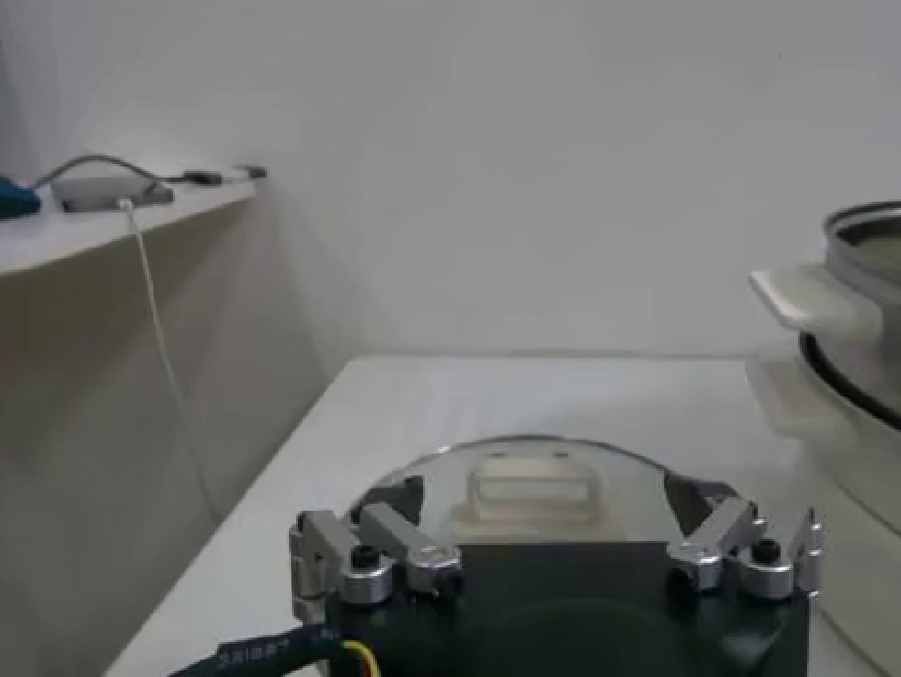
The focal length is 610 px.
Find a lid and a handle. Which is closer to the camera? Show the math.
Lid: at (528, 488), depth ≈ 41.5 cm
Handle: at (813, 304), depth ≈ 29.8 cm
Depths: 29.8 < 41.5
Closer to the camera: handle
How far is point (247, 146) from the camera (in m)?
0.683
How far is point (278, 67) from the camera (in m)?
0.649
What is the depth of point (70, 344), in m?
0.780
